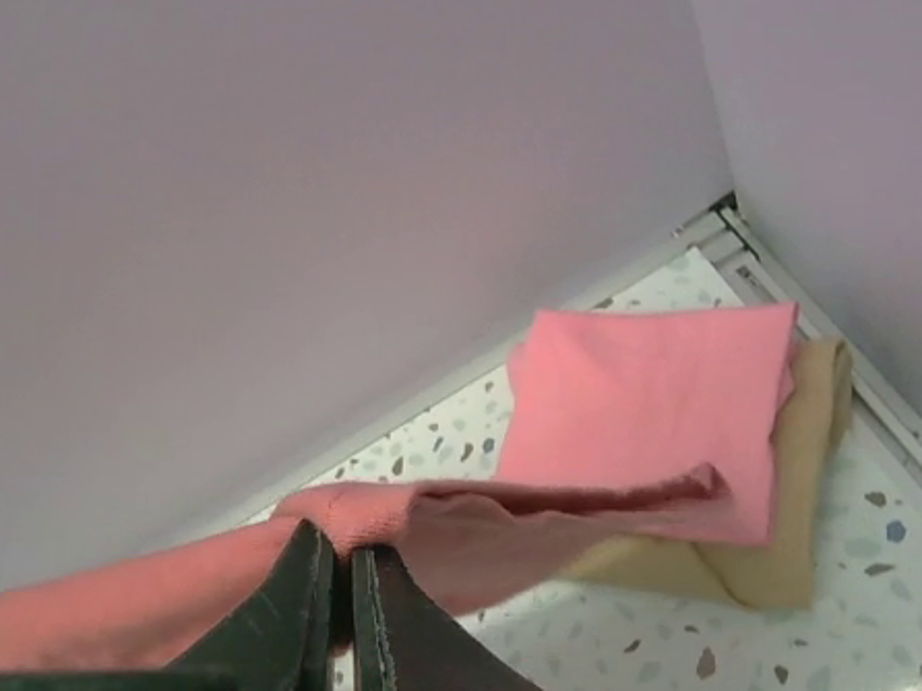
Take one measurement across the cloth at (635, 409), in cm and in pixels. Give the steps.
True size: about 20.7 cm
Edges: (516, 396), (772, 426)
Size in pixels = sqrt((772 - 516)^2 + (426 - 396)^2) = 258 px
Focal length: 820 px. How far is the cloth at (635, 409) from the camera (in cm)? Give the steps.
Distance = focal length * true size / size in pixels = 820 * 20.7 / 258 = 65.8 cm
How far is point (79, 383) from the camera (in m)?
0.717
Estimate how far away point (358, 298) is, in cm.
72.7
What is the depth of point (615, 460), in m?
0.638
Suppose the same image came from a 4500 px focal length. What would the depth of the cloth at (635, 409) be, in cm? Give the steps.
Distance = focal length * true size / size in pixels = 4500 * 20.7 / 258 = 361.0 cm
